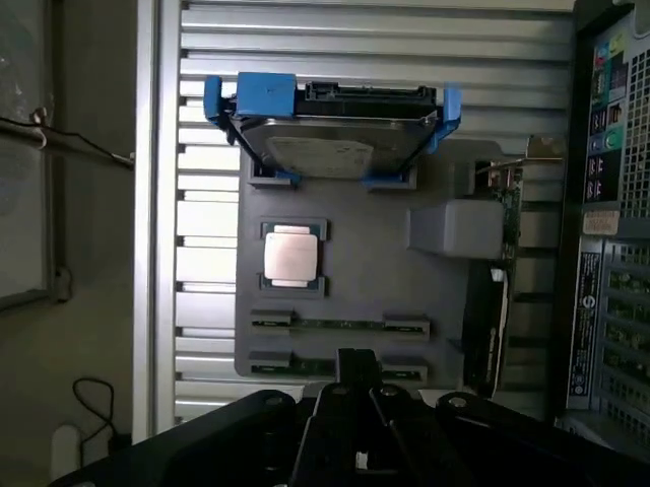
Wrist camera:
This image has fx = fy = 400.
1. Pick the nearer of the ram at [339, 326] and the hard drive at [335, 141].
hard drive
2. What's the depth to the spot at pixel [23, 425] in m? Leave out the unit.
1.27
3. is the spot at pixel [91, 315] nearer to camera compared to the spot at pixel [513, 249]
No.
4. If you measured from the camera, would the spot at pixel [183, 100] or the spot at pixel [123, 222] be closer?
spot at pixel [183, 100]
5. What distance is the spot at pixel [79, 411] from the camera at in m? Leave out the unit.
1.25
